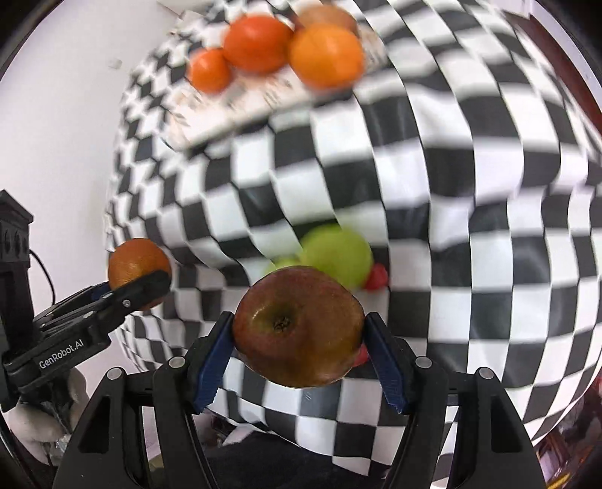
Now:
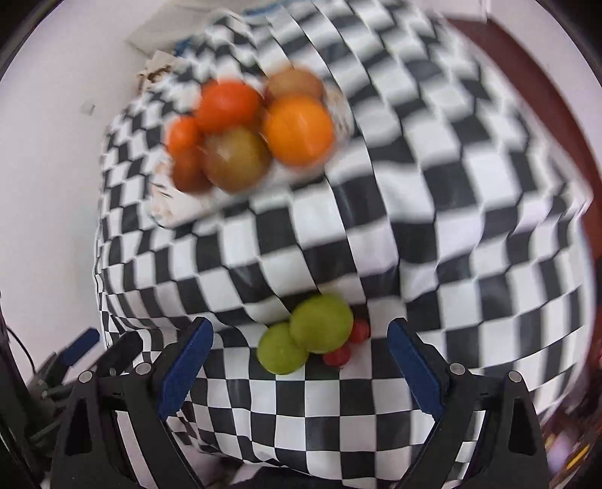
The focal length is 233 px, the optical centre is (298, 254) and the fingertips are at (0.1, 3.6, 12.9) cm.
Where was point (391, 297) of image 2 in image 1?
[416, 242]
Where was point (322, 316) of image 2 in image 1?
[336, 245]
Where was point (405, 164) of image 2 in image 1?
[440, 91]
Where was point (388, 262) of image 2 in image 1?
[418, 194]
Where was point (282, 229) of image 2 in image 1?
[302, 145]
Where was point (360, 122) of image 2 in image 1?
[393, 58]
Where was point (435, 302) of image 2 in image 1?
[465, 255]
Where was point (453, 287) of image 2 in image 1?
[487, 239]
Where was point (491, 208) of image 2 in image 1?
[530, 148]
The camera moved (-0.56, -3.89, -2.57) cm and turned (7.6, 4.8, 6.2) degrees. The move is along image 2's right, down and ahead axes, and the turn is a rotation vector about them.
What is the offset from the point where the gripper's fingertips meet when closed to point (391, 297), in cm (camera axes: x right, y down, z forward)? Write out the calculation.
Match in image 1: (416, 242)
Lens distortion: too large to triangulate
Depth: about 21.4 cm
Right of the camera: about 9.1 cm
Down from the camera: about 4.3 cm
Offset = (right, down, depth) - fingertips = (9.1, 4.3, 21.4) - (0.1, 3.6, 12.9) = (9.0, 0.7, 8.5) cm
Is that point where the fingertips would close? no
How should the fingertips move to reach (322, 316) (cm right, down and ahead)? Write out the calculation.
Match in image 1: (336, 245)
Lens distortion: small
Without the rotation = (336, 245) rotated by (-7.6, -4.8, -6.2) degrees = (317, 273)
Shift in y = 273 - 316 = -43 px
Pixels from centre = 273 - 254 = 19 px
Depth = (focal length * move down - pixels from centre * move ahead) / shift = (233 * (-3.89) - 19 * (-2.57)) / (-43) = (-906.37 - (-48.83)) / (-43) = -857.54 / (-43) = 19.9 cm
Right of the camera: about 2.1 cm
Down from the camera: about 5.5 cm
Offset = (right, down, depth) - fingertips = (2.1, 5.5, 19.9) - (0.1, 3.6, 12.9) = (2.0, 1.9, 7.0) cm
Is that point where the fingertips would close? no
